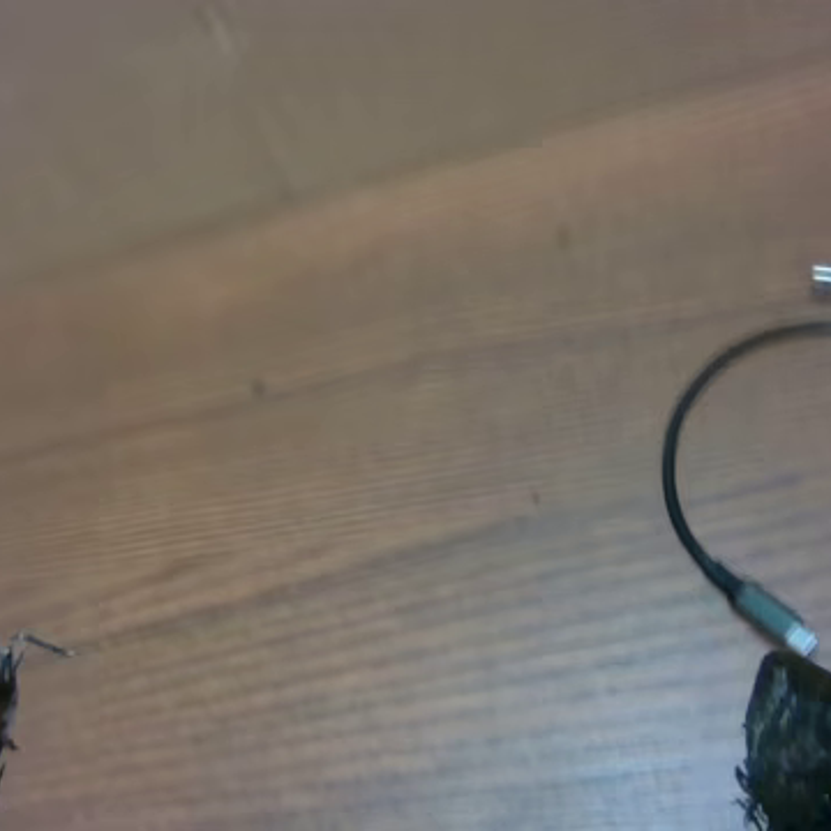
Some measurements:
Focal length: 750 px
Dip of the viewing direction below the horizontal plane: 51 deg
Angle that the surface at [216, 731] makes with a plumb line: 90 deg
